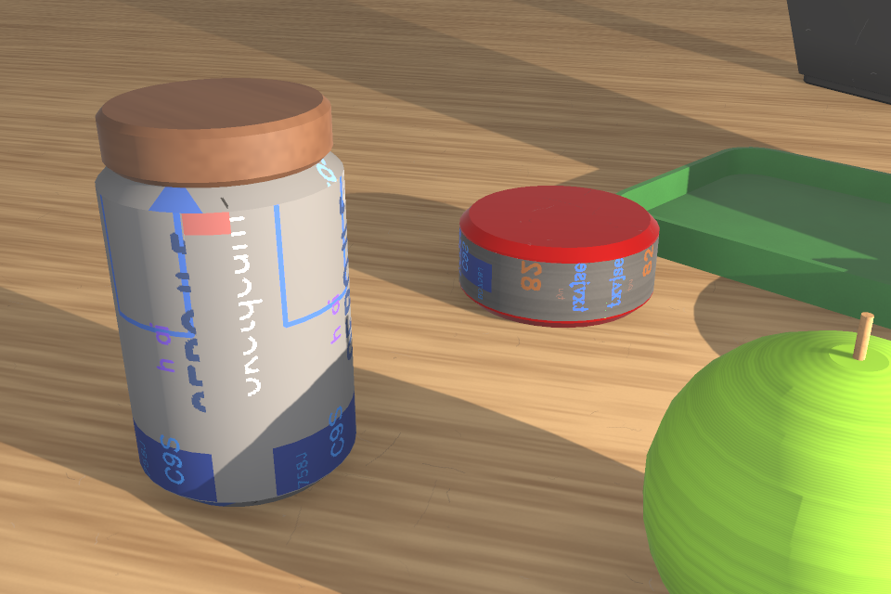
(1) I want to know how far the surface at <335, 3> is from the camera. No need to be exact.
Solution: 1220 millimetres
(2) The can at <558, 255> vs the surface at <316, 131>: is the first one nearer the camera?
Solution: No
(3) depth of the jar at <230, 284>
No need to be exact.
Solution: 247 millimetres
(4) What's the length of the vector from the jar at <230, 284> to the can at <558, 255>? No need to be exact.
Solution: 161 millimetres
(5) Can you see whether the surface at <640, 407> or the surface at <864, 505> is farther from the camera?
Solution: The surface at <640, 407>
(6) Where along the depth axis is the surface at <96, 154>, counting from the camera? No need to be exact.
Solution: 612 millimetres
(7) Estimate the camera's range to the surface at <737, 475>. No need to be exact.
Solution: 194 millimetres
